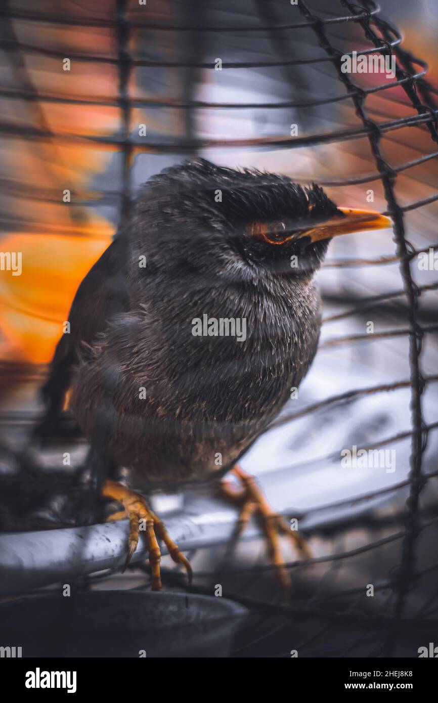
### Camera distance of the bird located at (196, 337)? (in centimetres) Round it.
33

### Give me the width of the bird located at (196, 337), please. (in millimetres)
84

